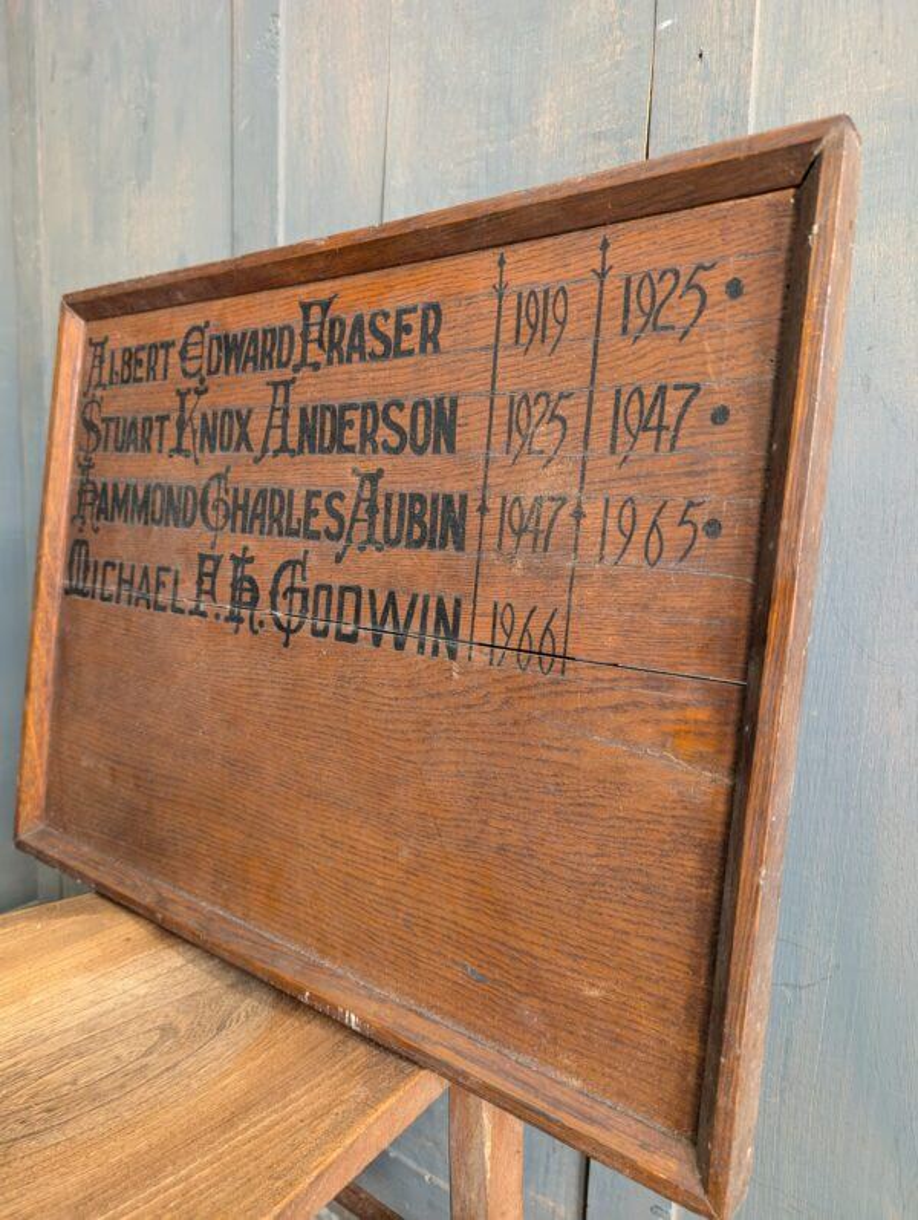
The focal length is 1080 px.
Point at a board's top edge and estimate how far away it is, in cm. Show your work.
Position in the image: (479, 219)
Opposite edges: (69, 311), (859, 140)
Apparent span = sqrt((859 - 69)**2 + (311 - 140)**2) = 808 px
True span ~ 49.0 cm
Depth = focal length * true span / apparent span = 1080 * 49.0 / 808 = 65.5 cm
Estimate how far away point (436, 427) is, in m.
0.664
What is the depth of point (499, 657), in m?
0.630
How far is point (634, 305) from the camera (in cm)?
58.8
